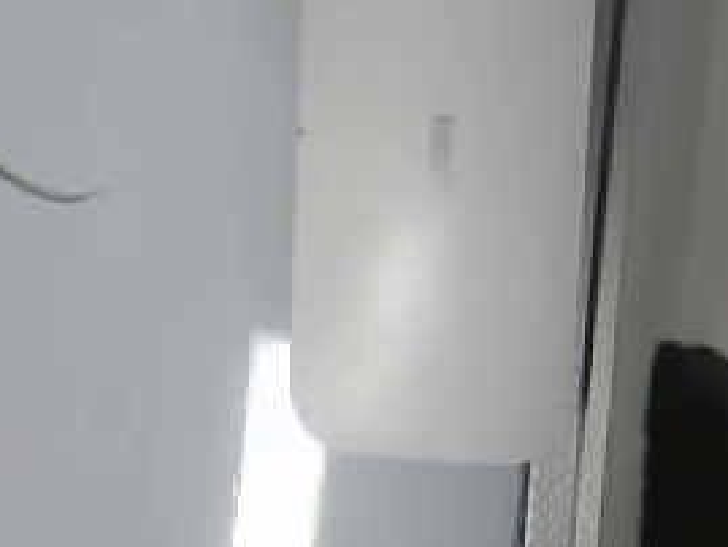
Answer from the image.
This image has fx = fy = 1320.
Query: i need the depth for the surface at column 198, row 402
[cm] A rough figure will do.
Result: 32 centimeters
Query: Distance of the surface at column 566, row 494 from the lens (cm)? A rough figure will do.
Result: 32 centimeters
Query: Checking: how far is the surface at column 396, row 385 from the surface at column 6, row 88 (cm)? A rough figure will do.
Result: 12 centimeters
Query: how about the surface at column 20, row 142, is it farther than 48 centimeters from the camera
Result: no
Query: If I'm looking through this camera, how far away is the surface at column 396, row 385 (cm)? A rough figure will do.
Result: 31 centimeters
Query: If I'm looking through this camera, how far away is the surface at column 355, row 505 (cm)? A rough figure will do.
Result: 33 centimeters
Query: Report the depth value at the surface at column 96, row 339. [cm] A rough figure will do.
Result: 32 centimeters
